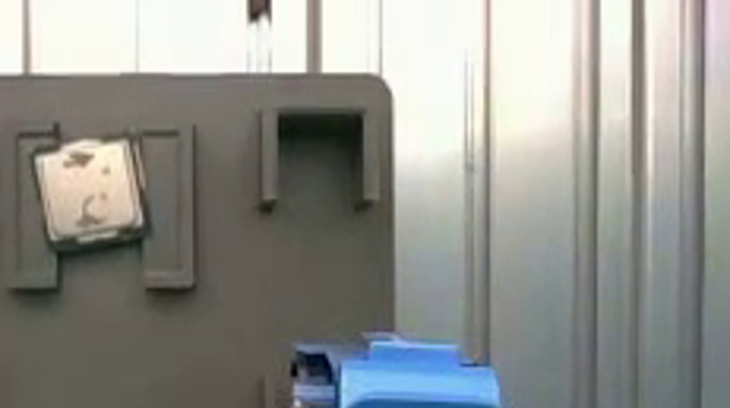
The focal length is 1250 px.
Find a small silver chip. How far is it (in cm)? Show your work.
Position in the image: (93, 191)
Edges: (84, 140), (97, 243)
Size in the image = √((97 − 84)² + (243 − 140)²) = 104 px
True size ≈ 3.6 cm
Depth = focal length × true size / size in the image = 1250 × 3.6 / 104 = 43.3 cm
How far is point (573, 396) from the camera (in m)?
0.461
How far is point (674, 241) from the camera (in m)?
0.462
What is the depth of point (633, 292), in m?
0.462
